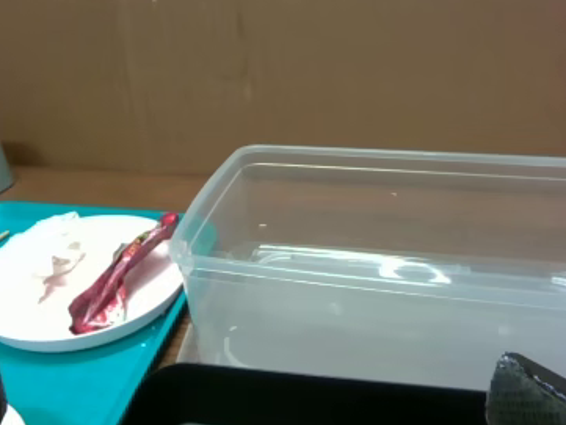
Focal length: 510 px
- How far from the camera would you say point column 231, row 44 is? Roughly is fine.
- 23 inches
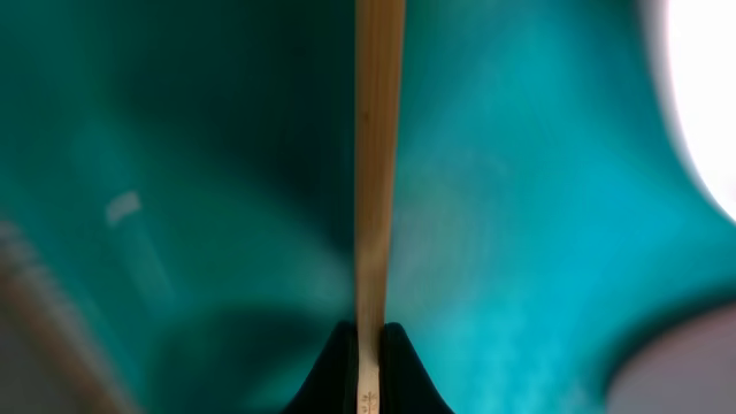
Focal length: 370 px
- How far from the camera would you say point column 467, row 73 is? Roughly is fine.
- 3 inches
